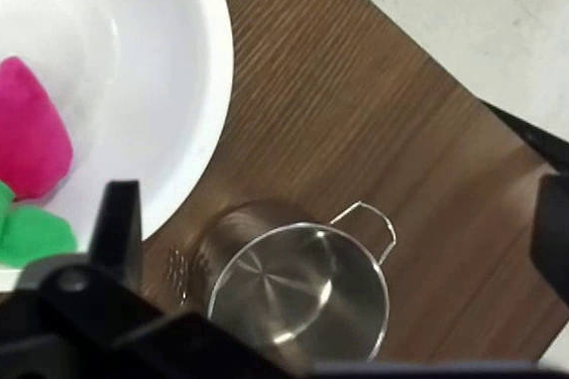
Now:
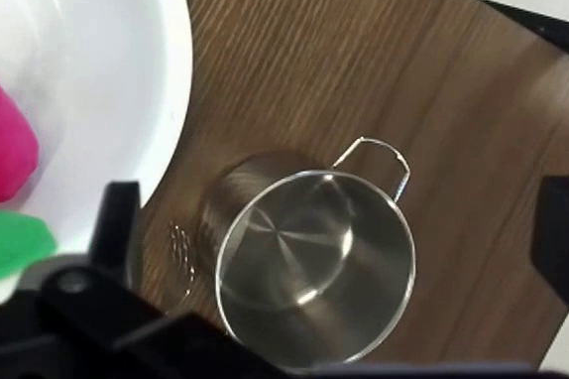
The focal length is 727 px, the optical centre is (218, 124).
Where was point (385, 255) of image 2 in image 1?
[359, 310]
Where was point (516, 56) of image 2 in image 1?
[504, 156]
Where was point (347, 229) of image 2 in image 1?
[327, 282]
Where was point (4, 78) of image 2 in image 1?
[52, 88]
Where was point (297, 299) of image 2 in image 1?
[274, 338]
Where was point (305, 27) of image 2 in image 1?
[324, 94]
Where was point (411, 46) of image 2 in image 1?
[413, 128]
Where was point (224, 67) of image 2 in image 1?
[246, 116]
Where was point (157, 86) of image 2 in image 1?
[193, 123]
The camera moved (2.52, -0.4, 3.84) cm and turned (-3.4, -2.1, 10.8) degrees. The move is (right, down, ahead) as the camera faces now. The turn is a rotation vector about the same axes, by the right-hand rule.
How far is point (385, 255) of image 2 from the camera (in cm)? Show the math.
Match in image 1: (359, 310)
Lens distortion: small
Without the rotation = (359, 310) rotated by (3.4, 2.1, -10.8) degrees = (413, 234)
Parallax in x = 413 - 385 = 28 px
Pixels from centre = 413 - 218 = 195 px
Depth = (focal length × move right - pixels from centre × move ahead) / parallax = (727 × 2.52 - 195 × 3.84) / 28 = (1832.04 - 748.8) / 28 = 1083.24 / 28 = 38.7 cm
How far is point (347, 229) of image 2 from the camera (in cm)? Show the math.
Match in image 1: (327, 282)
Lens distortion: small
Without the rotation = (327, 282) rotated by (3.4, 2.1, -10.8) degrees = (377, 213)
Parallax in x = 377 - 347 = 30 px
Pixels from centre = 377 - 218 = 159 px
Depth = (focal length × move right - pixels from centre × move ahead) / parallax = (727 × 2.52 - 159 × 3.84) / 30 = (1832.04 - 610.56) / 30 = 1221.48 / 30 = 40.7 cm
